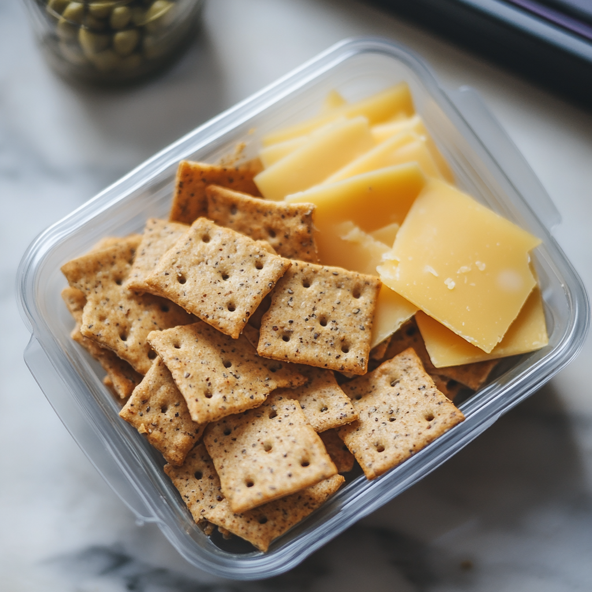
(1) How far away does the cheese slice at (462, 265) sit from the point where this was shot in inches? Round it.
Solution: It's about 12 inches away.
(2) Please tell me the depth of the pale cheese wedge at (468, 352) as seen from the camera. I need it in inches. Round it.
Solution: Close to 12 inches.
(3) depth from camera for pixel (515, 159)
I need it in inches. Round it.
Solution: 13 inches from the camera.
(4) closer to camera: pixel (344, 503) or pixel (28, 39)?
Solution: Pretty sure it's pixel (344, 503).
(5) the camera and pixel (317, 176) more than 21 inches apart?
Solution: no
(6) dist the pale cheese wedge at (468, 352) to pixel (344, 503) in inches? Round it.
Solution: About 3 inches.
